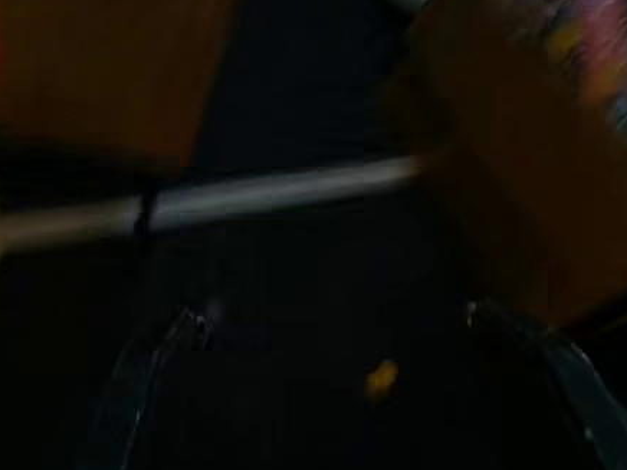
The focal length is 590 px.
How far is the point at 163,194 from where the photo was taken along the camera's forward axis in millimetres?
822

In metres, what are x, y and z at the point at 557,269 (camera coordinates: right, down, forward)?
(0.343, 0.049, 0.846)

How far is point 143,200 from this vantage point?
778 millimetres

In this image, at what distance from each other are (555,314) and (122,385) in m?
0.88

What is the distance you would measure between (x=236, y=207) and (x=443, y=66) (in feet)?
1.24

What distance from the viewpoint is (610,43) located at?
0.76 metres

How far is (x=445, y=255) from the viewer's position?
93.9 centimetres

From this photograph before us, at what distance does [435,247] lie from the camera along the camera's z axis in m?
0.94

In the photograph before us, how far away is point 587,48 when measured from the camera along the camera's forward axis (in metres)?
0.76

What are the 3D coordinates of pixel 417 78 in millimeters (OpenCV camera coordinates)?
(167, -253, 958)

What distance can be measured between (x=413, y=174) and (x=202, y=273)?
42.2 cm

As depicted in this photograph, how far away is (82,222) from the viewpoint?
755 millimetres

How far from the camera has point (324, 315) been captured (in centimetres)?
81.1

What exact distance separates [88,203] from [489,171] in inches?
22.72

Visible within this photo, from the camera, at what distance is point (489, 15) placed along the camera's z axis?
2.706 feet

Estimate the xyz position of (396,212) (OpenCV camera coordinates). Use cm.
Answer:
(13.2, -3.6, 95.5)

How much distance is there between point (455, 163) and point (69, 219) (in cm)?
58.2

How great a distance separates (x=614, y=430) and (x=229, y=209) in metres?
0.79
